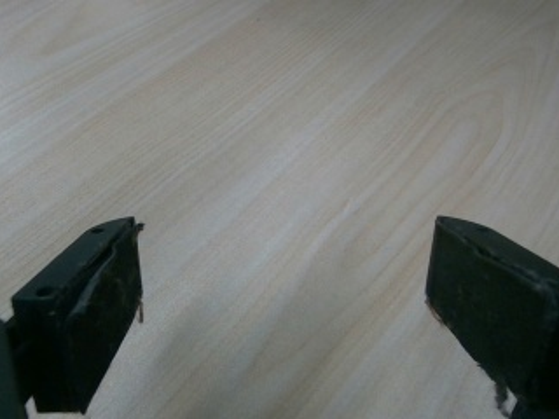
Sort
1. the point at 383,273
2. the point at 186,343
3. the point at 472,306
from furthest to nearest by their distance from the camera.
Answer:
the point at 383,273 > the point at 186,343 > the point at 472,306

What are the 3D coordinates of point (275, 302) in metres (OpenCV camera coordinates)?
(-0.002, 0.033, 0.135)

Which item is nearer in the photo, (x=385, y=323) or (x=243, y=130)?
(x=385, y=323)

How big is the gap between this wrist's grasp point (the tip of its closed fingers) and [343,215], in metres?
0.048

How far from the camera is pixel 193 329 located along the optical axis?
128 mm

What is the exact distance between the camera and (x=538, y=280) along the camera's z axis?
2.63 inches

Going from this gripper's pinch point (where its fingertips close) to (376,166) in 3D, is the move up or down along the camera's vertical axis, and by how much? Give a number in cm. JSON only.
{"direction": "up", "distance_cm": 2.6}

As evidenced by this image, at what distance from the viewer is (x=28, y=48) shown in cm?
18.1

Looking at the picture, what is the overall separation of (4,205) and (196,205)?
0.075 metres

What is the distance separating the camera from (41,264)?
0.132 metres

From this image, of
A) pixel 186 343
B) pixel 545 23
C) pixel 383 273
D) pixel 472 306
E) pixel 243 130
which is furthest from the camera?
pixel 545 23

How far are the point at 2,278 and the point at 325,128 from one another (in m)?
0.143

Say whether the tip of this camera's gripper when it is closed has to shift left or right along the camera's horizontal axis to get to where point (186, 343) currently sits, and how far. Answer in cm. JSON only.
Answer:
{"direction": "left", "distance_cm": 3.4}

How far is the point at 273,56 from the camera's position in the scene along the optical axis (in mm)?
195

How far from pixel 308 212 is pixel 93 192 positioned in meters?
0.087

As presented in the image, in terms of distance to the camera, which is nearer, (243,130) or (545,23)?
(243,130)

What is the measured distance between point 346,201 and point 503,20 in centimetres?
16.6

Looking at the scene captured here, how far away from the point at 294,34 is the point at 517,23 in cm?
13.4

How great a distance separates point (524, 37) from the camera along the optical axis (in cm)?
22.3

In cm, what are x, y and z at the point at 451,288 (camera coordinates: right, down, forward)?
(3.9, 1.8, 8.9)

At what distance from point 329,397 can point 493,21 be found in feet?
0.745

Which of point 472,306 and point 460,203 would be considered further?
point 460,203

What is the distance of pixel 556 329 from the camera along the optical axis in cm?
6.4

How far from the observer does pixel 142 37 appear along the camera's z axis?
19.2 cm

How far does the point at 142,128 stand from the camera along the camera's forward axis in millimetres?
165

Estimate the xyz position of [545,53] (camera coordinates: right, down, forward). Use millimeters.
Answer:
(147, -87, 219)

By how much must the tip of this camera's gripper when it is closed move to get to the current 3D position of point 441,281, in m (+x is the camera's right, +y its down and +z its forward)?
(0.036, 0.010, -0.020)
